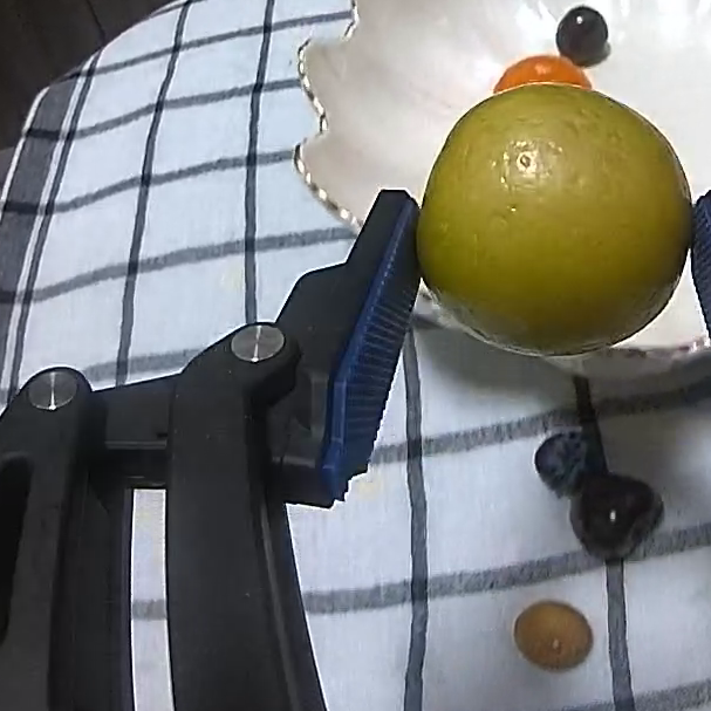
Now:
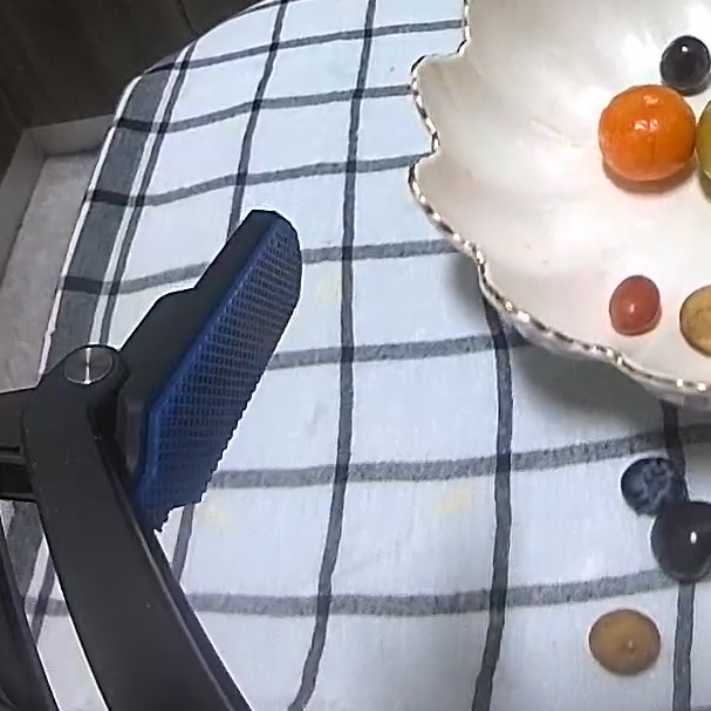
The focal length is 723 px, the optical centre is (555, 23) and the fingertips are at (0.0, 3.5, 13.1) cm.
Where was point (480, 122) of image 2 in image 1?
[372, 102]
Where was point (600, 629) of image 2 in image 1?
[524, 624]
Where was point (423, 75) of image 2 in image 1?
[310, 58]
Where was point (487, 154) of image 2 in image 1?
[380, 133]
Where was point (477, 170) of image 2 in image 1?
[369, 149]
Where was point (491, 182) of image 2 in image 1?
[384, 160]
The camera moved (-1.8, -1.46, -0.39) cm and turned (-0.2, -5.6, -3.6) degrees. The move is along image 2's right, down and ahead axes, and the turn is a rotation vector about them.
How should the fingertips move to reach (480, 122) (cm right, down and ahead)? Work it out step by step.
Match in image 1: (372, 102)
Lens distortion: too large to triangulate
Estimated depth ≈ 31.4 cm
Right of the camera = (x - centre x) * depth / focal length = (480 - 555) * 31.4 / 723 = -3.3 cm
Down from the camera = (y - centre y) * depth / focal length = (122 - 23) * 31.4 / 723 = 4.3 cm
Offset = (right, down, depth) - fingertips = (-3.3, 4.3, 31.4) - (0.0, 3.5, 13.1) = (-3.3, 0.8, 18.3) cm
Would closing now pinch that exact spot? no
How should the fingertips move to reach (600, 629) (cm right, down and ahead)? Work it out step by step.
Match in image 1: (524, 624)
Lens distortion: too large to triangulate
Estimated depth ≈ 15.8 cm
Right of the camera ≈ 1.3 cm
Down from the camera ≈ 18.0 cm
Offset = (right, down, depth) - fingertips = (1.3, 18.0, 15.8) - (0.0, 3.5, 13.1) = (1.3, 14.5, 2.7) cm
Would closing now pinch that exact spot? no
